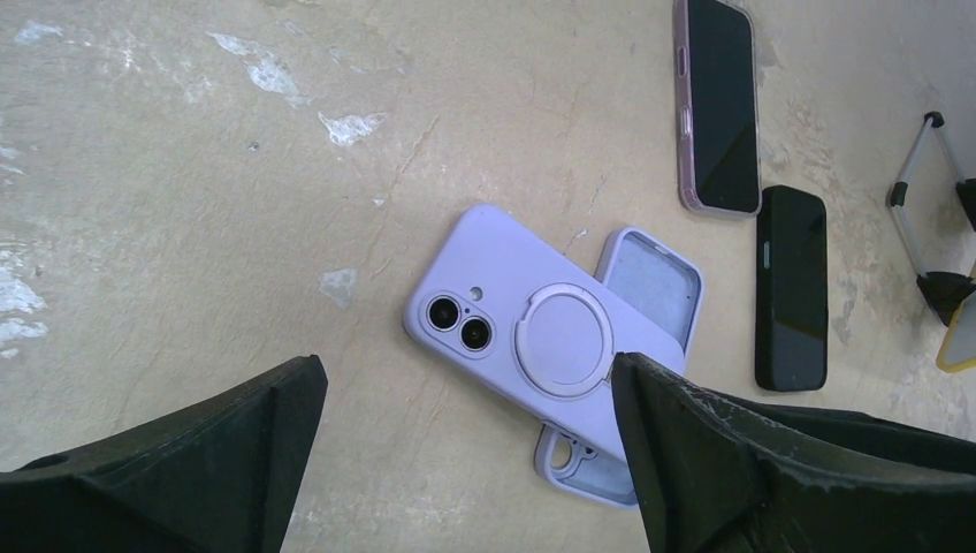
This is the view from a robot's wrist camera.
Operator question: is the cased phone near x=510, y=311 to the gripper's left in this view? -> No
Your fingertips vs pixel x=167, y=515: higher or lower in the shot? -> Higher
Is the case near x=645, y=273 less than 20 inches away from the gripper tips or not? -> Yes
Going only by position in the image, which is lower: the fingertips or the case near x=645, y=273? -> The fingertips
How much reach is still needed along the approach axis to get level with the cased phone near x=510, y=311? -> About 2.6 inches
